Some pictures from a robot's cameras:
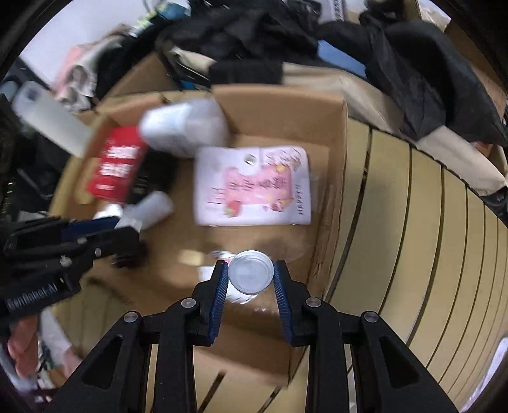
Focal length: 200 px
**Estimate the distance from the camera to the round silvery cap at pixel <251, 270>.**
0.124 m

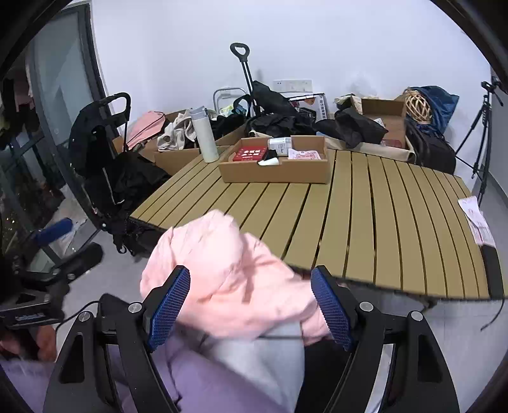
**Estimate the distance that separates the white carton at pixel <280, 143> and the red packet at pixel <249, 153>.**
0.112 m

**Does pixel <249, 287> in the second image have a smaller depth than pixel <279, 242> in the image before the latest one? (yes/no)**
no

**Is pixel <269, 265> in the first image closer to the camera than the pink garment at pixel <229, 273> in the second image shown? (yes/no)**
yes

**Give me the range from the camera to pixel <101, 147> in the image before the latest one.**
0.217 m

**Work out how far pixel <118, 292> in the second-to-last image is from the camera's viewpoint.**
0.138 m

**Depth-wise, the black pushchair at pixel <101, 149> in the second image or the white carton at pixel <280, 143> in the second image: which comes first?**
the white carton

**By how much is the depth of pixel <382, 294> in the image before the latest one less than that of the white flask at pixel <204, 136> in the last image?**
0.538 m

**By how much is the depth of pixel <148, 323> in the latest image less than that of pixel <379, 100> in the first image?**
0.110 m

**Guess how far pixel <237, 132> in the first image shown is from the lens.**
0.207 m

